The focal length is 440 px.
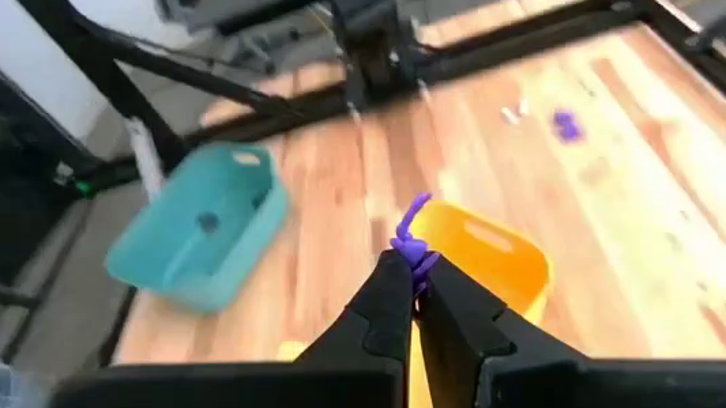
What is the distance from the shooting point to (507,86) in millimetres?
591

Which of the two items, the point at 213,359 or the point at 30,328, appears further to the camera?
the point at 30,328

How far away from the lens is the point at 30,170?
74.5 centimetres

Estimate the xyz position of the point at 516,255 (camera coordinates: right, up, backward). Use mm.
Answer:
(127, -42, -359)

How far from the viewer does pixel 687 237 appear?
1.226ft

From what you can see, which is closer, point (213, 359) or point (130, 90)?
point (213, 359)

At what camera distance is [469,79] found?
632 millimetres

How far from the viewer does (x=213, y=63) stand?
303.3cm

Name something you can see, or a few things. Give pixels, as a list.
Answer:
- tiny purple plastic trinket (410, 238)

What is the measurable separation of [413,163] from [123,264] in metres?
0.362

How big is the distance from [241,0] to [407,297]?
1093mm

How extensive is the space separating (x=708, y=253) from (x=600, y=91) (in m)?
0.243

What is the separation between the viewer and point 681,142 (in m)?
0.436

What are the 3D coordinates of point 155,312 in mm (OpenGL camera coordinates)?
(-250, -131, -542)

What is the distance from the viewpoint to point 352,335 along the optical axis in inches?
2.53

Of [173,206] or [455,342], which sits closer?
[455,342]

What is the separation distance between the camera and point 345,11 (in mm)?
560

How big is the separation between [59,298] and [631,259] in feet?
7.622
